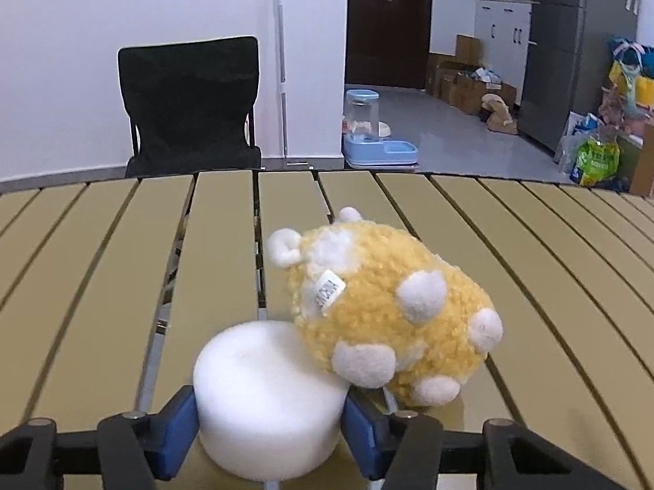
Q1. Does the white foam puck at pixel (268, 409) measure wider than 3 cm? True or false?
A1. true

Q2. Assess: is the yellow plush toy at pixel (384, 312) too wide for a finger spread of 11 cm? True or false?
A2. false

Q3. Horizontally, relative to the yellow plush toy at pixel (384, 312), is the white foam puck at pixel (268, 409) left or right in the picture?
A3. left

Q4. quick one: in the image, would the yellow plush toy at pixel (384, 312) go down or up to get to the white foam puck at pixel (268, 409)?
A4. down

